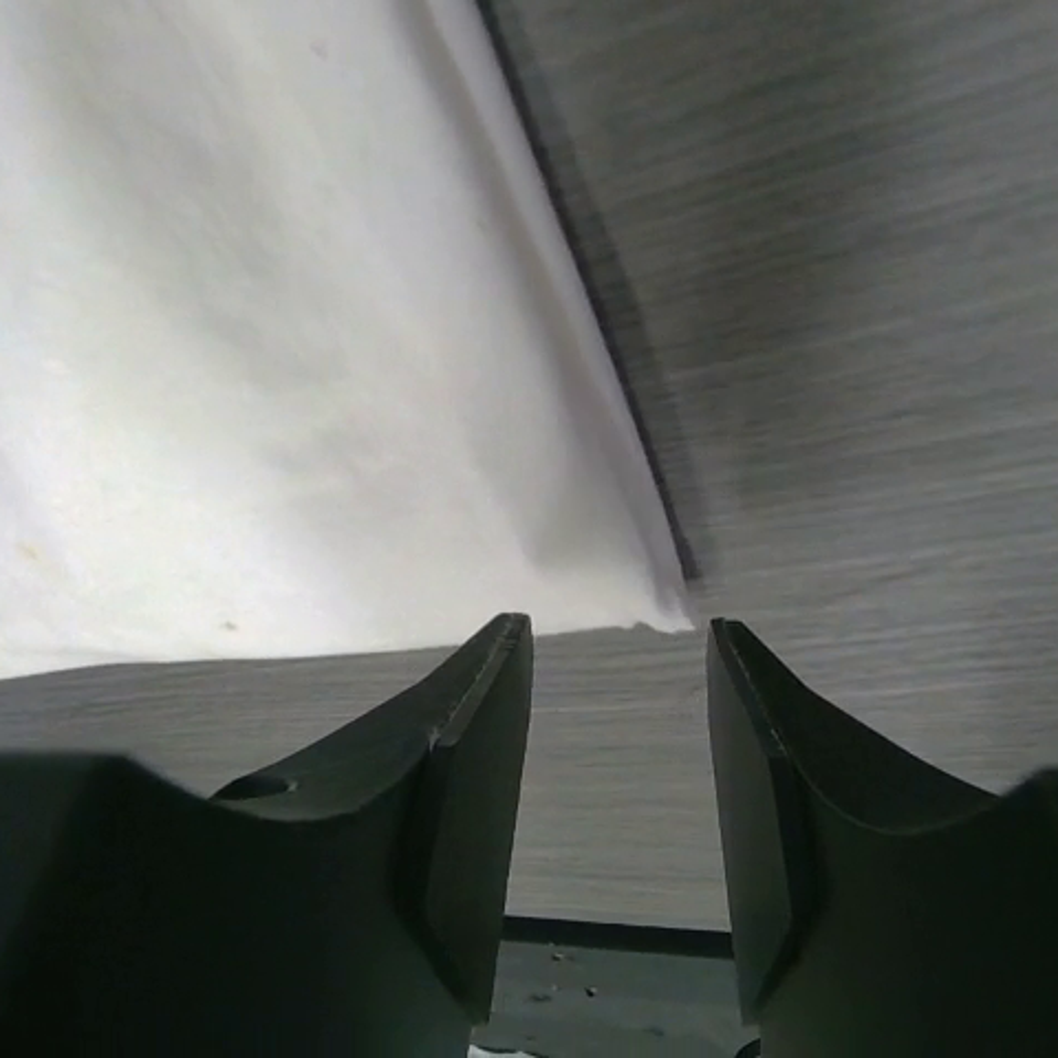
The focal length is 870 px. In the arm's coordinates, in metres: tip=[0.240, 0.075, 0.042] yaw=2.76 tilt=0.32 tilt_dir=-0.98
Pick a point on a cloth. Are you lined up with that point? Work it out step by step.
Cloth: at (272, 395)
Spot straight below the gripper: (651, 540)
Offset right in the picture ≈ -0.071 m
Offset up in the picture ≈ 0.026 m
Picture right, in the arm's axes = (cos(yaw), sin(yaw)) = (cos(2.76), sin(2.76)) = (-0.928, 0.372)
Picture up, in the arm's axes = (-sin(yaw), cos(yaw)) = (-0.372, -0.928)
Move = offset right × picture right + offset up × picture up = -0.071 × (-0.928, 0.372) + 0.026 × (-0.372, -0.928) = (0.056, -0.051) m
Target = tip + move = (0.240, 0.075) + (0.056, -0.051) = (0.296, 0.024) m
Length of the move = √(0.056² + (-0.051)²) = 0.076 m
Lined up (within 0.02 m)? 0.076 ≥ 0.02, so no
